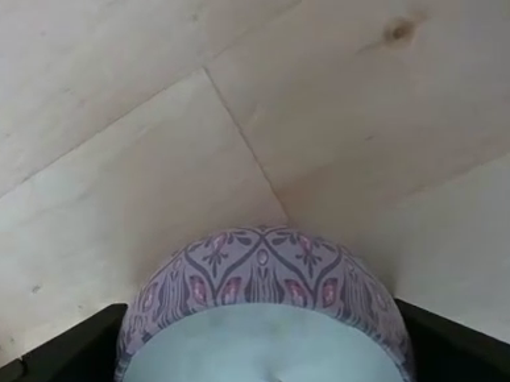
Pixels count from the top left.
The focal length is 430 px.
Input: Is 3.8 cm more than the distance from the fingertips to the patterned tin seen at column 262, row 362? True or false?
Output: True.
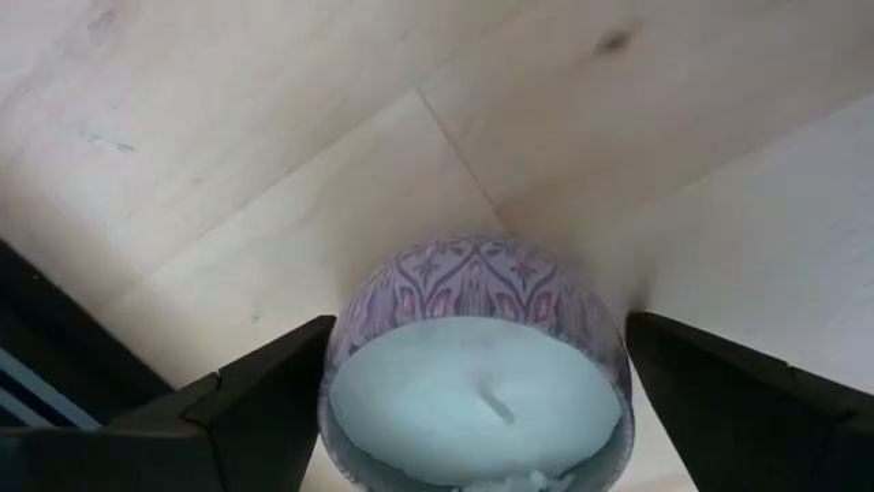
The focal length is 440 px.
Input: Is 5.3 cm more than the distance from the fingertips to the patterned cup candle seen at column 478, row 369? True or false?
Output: True.
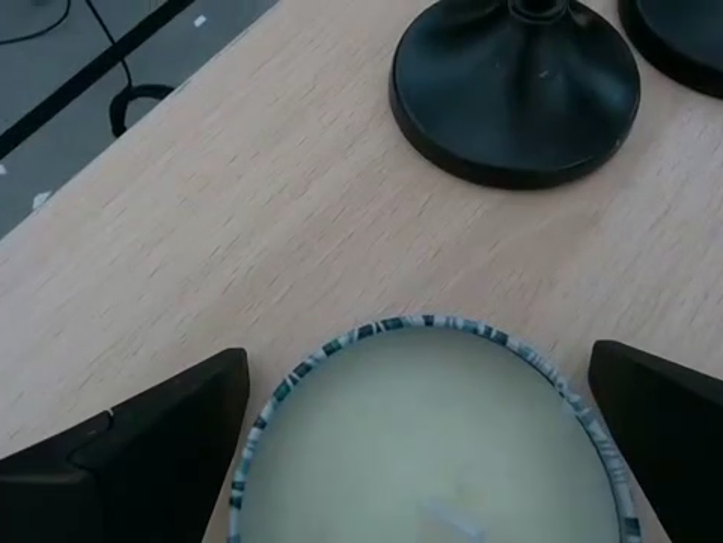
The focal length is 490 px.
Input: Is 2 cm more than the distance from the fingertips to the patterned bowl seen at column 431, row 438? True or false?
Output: False.
